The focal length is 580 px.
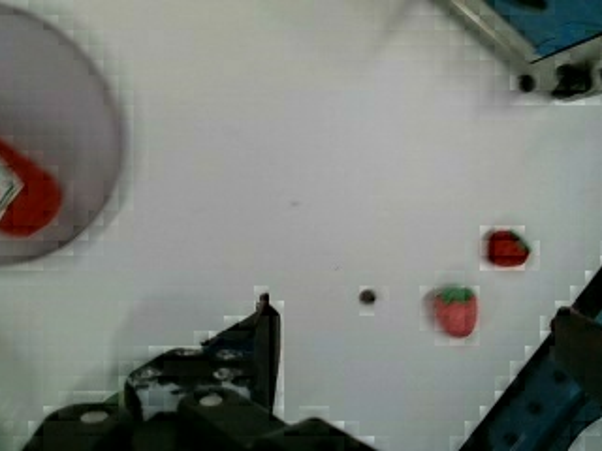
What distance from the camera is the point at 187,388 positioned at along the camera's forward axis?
0.110 m

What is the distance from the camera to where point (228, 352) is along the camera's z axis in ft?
0.413

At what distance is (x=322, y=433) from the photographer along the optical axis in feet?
0.276

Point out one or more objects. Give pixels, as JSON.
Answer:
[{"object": "grey round plate", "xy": [95, 141]}]

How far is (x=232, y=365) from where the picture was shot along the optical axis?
0.388ft

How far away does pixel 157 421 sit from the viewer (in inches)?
4.05

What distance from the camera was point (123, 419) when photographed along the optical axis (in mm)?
97

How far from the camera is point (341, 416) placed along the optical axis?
1.502 ft

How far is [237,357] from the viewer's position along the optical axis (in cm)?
12.1
